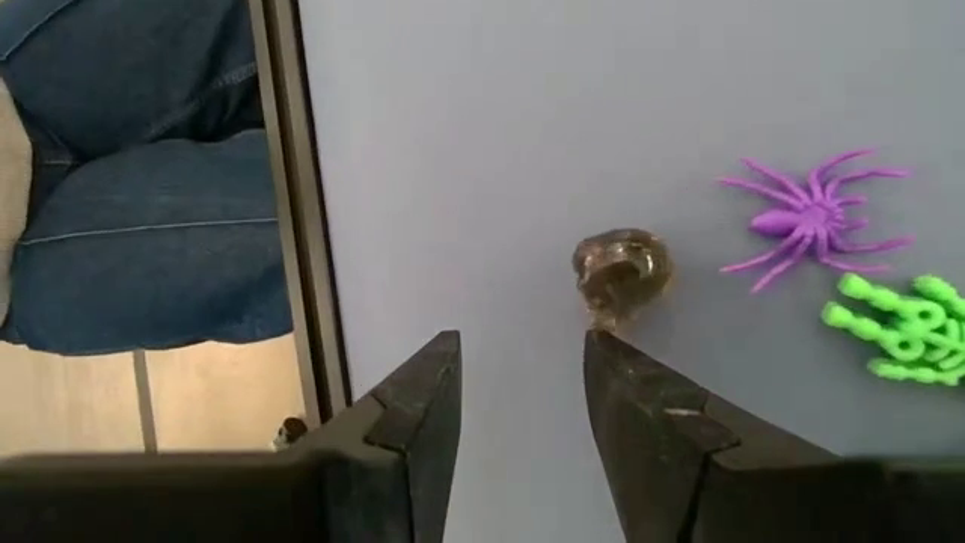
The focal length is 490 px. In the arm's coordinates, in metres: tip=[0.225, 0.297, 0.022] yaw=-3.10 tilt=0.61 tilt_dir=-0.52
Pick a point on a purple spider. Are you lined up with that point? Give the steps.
Purple spider: at (808, 222)
Spot straight below the gripper: (557, 342)
Offset right in the image ~ 0.053 m
Offset up in the image ~ 0.030 m
Image right, in the arm's axes = (cos(yaw), sin(yaw)) = (cos(-3.10), sin(-3.10)) = (-0.999, -0.042)
Image up, in the arm's axes = (-sin(yaw), cos(yaw)) = (0.042, -0.999)
Move = offset right * image right + offset up * image up = 0.053 * (-0.999, -0.042) + 0.030 * (0.042, -0.999) = (-0.052, -0.032) m
Target = tip + move = (0.225, 0.297) + (-0.052, -0.032) = (0.173, 0.265) m
Length of the move = sqrt((-0.052)**2 + (-0.032)**2) = 0.061 m
Lined up (within 0.02 m)? 0.061 >= 0.02, so no
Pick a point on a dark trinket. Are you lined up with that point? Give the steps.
Dark trinket: at (621, 272)
Spot straight below the gripper: (557, 342)
Offset right in the image ~ 0.020 m
Offset up in the image ~ 0.019 m
Image right, in the arm's axes = (cos(yaw), sin(yaw)) = (cos(-3.10), sin(-3.10)) = (-0.999, -0.042)
Image up, in the arm's axes = (-sin(yaw), cos(yaw)) = (0.042, -0.999)
Move = offset right * image right + offset up * image up = 0.020 * (-0.999, -0.042) + 0.019 * (0.042, -0.999) = (-0.019, -0.020) m
Target = tip + move = (0.225, 0.297) + (-0.019, -0.020) = (0.206, 0.277) m
Length of the move = sqrt((-0.019)**2 + (-0.020)**2) = 0.028 m
Lined up (within 0.02 m)? 0.028 >= 0.02, so no
